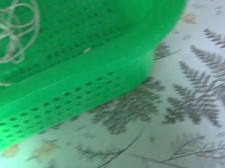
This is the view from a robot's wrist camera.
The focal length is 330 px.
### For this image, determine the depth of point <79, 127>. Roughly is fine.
25 centimetres from the camera.

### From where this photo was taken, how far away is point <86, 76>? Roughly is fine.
Depth: 16 centimetres.

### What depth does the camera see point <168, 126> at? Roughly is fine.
Estimated at 23 centimetres.

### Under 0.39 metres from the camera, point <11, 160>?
Yes

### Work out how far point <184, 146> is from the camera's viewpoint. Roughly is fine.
About 22 centimetres from the camera.

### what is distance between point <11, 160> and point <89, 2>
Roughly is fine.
Just about 15 centimetres.

